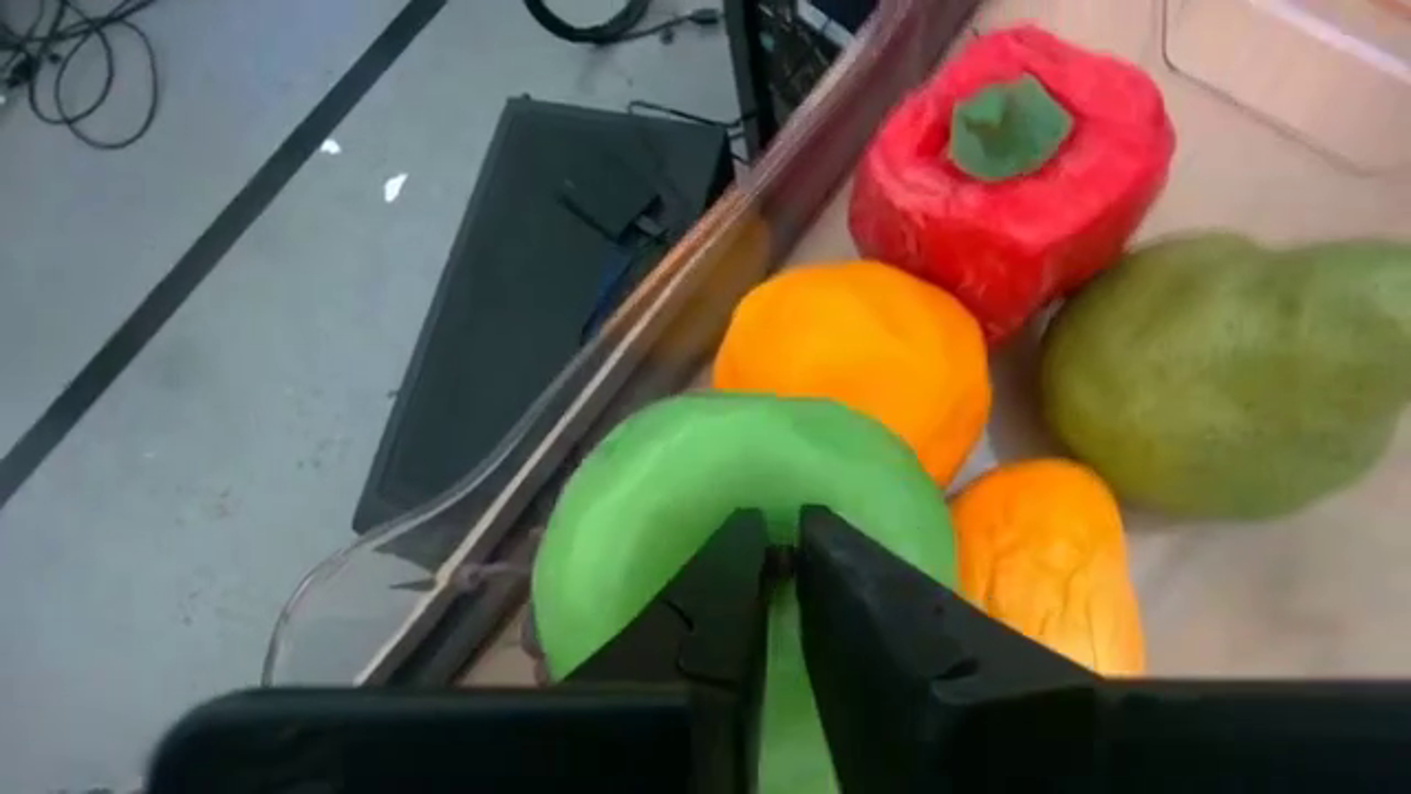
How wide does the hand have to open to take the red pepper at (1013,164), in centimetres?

I'd estimate 6.5 cm.

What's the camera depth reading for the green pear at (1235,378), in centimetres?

About 15.9 cm from the camera.

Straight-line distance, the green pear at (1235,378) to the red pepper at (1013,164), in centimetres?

Close to 7.0 cm.

